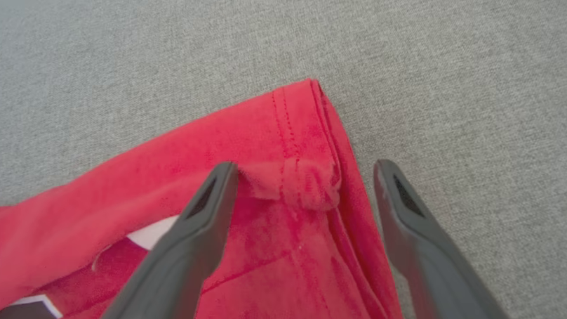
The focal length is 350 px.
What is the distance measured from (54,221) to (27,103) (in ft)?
0.36

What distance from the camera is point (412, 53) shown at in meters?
0.15

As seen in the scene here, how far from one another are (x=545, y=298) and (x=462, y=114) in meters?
0.07

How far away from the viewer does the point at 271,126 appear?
142mm

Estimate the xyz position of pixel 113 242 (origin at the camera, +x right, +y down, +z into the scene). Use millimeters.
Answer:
(-68, 33, 147)

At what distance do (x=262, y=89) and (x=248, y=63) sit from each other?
0.02 meters

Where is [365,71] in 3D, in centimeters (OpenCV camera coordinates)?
(3.8, -4.1, 15.8)

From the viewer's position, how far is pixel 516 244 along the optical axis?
117 millimetres

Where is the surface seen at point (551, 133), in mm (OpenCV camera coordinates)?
(105, -10, 124)

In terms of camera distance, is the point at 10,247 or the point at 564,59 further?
the point at 10,247

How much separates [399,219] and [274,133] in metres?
0.07

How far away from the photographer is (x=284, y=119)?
0.464 ft

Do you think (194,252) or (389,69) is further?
(389,69)

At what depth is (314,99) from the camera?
5.60 inches

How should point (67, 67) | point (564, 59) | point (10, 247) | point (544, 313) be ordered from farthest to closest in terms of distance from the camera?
point (67, 67), point (10, 247), point (564, 59), point (544, 313)

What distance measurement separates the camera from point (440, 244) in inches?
2.97

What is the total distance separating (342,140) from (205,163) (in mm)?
56

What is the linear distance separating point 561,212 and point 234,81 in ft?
0.50

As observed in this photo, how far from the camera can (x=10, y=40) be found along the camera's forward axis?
0.905 feet

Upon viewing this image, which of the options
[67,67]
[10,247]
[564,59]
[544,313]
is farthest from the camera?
[67,67]

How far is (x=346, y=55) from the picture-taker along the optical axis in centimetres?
16.4

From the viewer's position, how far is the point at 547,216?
116mm

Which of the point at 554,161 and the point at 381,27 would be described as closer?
the point at 554,161
